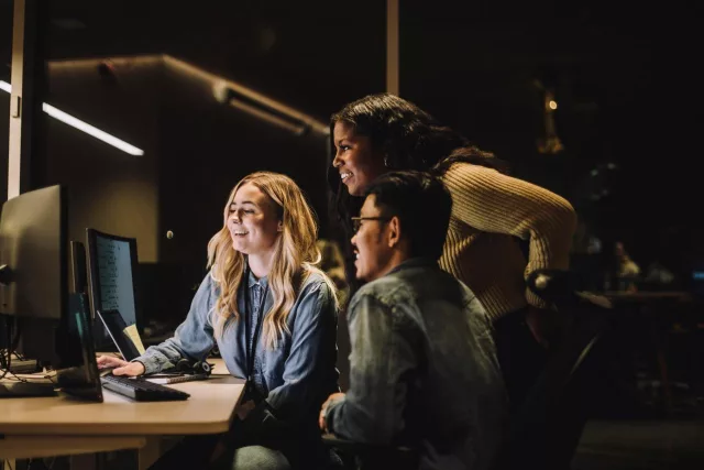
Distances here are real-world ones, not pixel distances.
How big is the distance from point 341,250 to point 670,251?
217cm

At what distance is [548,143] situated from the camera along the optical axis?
184 inches

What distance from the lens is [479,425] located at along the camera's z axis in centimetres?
143

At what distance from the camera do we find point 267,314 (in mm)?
2367

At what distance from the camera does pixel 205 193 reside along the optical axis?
156 inches

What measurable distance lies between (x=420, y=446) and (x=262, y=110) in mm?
2780

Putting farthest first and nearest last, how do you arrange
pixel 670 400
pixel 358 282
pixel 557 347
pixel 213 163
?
pixel 670 400 → pixel 213 163 → pixel 358 282 → pixel 557 347

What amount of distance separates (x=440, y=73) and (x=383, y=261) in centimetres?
273

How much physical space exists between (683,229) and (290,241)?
3.08 metres

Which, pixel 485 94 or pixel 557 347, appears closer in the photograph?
pixel 557 347

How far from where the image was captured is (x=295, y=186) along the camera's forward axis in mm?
2588

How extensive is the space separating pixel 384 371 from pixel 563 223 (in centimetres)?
61

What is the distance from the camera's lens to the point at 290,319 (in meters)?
2.34

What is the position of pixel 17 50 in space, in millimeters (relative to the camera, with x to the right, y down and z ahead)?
(-1729, -954, 3896)

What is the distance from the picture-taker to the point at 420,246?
1.56 metres

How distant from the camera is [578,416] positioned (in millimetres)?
1296

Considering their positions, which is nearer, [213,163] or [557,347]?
[557,347]

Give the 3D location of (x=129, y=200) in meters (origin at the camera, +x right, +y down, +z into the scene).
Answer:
(-1.19, -0.18, 4.04)

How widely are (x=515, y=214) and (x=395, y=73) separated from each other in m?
2.13

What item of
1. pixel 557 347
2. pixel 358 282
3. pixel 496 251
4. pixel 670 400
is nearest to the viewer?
pixel 557 347

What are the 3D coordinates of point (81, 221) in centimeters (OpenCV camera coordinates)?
(-145, -7, 405)

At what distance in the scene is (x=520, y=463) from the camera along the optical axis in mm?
1322
